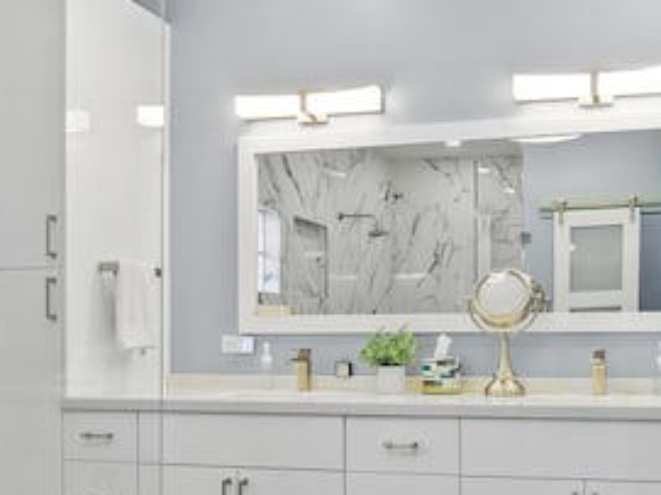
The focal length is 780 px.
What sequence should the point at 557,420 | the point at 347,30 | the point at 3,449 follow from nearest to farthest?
the point at 3,449 → the point at 557,420 → the point at 347,30

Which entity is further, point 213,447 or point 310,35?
point 310,35

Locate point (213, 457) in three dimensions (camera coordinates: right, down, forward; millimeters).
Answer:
(-373, 697, 2651)

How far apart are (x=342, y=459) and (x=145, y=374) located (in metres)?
0.64

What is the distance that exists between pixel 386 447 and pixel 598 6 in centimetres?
175

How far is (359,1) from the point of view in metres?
3.21

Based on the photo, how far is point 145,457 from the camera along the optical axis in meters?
2.23

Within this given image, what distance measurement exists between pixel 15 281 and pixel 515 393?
5.14 feet

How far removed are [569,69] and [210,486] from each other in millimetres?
1933

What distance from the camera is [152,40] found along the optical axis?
9.52 ft

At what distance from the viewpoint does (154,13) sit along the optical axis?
3355mm

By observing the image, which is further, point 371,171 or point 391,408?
point 371,171

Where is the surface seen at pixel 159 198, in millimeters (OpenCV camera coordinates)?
(-421, -117, 2165)

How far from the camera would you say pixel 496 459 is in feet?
7.39

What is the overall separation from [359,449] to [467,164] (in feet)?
3.80

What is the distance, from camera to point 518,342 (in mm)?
2797

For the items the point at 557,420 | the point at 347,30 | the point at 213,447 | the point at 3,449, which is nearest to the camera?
the point at 3,449

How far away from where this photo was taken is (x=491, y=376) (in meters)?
2.83

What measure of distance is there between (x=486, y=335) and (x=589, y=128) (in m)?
0.85

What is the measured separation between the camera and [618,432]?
6.91 feet

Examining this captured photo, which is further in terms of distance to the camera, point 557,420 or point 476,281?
point 476,281

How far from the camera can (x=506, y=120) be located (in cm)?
290

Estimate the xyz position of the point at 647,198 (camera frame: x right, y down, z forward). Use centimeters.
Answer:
(113, -18, 266)
